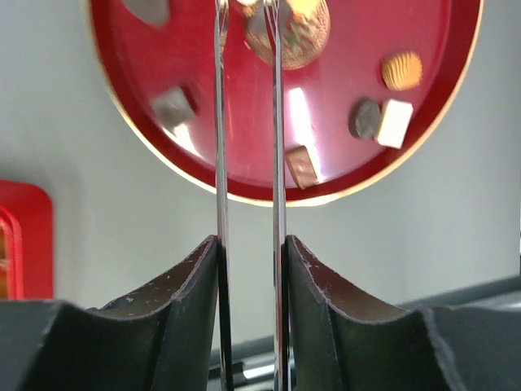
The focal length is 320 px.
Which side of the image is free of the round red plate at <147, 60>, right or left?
Right.
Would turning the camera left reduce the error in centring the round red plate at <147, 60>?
Yes.
